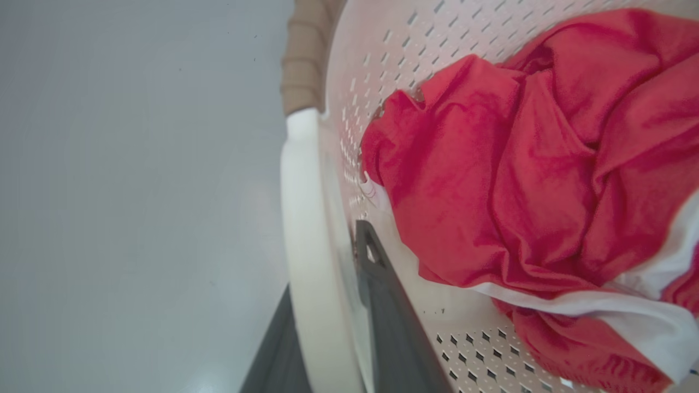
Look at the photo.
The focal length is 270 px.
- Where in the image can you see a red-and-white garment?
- [491, 164]
